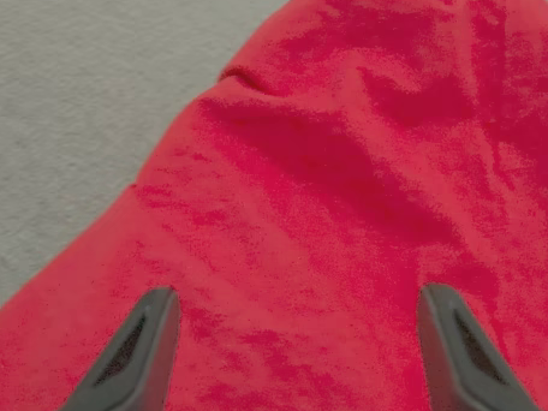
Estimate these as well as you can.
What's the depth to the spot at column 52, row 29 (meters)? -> I'd estimate 0.301 meters.
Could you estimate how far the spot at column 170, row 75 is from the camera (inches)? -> It's roughly 11.0 inches from the lens.
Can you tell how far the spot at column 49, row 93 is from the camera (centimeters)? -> 25.4 centimeters or so.
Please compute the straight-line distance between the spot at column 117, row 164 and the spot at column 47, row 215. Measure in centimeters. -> approx 3.5 centimeters
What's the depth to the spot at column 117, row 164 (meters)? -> The camera is 0.223 meters from the spot at column 117, row 164.
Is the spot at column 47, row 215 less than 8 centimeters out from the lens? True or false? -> false
